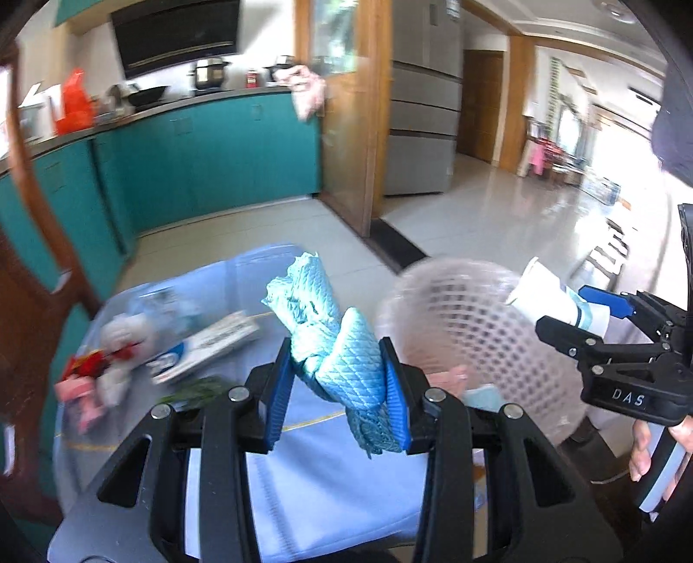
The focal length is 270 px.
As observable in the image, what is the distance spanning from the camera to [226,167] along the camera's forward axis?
4.595ft

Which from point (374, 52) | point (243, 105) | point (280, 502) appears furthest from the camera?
point (243, 105)

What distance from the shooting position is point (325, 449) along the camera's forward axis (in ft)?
0.648

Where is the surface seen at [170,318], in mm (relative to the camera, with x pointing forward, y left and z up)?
(270, 197, -47)

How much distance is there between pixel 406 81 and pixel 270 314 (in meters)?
1.740

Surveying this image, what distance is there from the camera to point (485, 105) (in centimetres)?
315.7

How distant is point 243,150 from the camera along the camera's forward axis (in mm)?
1387

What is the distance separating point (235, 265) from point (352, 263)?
2.689 ft

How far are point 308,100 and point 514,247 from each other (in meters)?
1.558

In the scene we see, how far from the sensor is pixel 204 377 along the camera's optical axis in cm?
24.8

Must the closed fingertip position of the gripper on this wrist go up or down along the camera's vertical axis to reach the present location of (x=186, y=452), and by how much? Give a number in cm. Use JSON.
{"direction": "down", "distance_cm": 1.9}

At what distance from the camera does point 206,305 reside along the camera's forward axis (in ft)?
1.124

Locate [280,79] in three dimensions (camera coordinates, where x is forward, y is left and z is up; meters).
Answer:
(1.297, 0.355, 1.245)

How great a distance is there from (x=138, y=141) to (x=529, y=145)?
4.477 m

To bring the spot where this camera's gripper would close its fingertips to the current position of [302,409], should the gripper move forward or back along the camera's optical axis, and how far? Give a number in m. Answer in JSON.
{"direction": "forward", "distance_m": 0.100}

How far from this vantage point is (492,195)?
87.00 inches

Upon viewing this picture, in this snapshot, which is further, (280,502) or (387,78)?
(387,78)

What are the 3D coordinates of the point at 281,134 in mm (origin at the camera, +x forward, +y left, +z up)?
(1420, 336, 871)

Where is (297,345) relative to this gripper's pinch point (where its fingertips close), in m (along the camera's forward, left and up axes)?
(-0.021, 0.016, 0.006)

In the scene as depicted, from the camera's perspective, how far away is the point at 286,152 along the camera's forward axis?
150.5 cm

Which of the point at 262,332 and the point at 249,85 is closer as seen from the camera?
the point at 262,332

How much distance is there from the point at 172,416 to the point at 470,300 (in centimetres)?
40.1

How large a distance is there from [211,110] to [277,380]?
1604mm

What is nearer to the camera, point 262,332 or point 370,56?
point 262,332

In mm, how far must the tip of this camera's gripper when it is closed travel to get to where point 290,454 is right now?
139

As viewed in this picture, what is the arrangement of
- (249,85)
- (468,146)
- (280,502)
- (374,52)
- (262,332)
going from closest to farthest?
(280,502), (262,332), (374,52), (249,85), (468,146)

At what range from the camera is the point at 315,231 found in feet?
4.693
